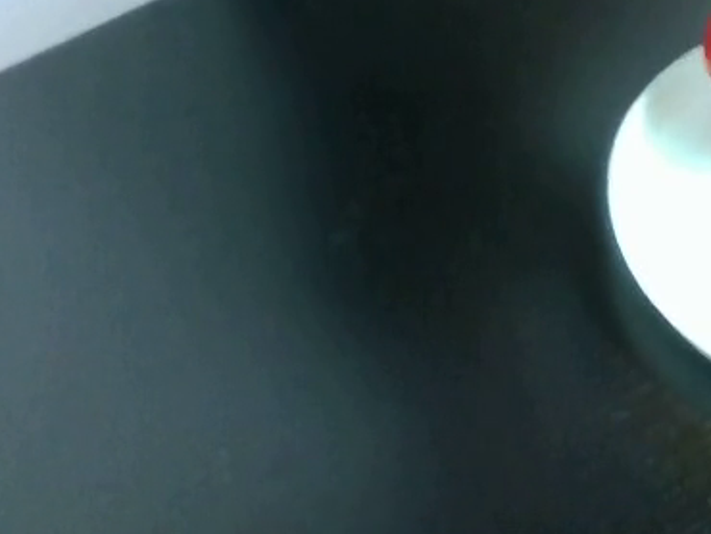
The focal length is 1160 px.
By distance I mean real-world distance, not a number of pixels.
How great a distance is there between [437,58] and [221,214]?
12.2 cm

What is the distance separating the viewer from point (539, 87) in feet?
1.654

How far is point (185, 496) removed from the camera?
45.0 centimetres

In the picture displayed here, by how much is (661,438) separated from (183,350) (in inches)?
7.80

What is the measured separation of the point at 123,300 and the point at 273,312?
7.3 centimetres

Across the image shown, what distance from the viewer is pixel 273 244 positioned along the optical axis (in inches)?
19.80

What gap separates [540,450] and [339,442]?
7.7cm

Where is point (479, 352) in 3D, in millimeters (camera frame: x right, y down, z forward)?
(47, 33, 443)

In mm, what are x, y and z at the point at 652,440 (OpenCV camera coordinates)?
(104, 61, 404)

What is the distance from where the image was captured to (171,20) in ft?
1.981

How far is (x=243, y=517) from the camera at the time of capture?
1.434ft

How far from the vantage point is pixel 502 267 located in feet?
1.510

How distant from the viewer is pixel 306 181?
1.693 feet

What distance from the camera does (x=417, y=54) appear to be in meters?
0.537

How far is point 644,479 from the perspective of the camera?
398 millimetres

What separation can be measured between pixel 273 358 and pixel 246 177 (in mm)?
99

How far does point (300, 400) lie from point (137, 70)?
223 mm

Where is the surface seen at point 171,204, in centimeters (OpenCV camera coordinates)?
(-8.4, -2.9, 53.5)
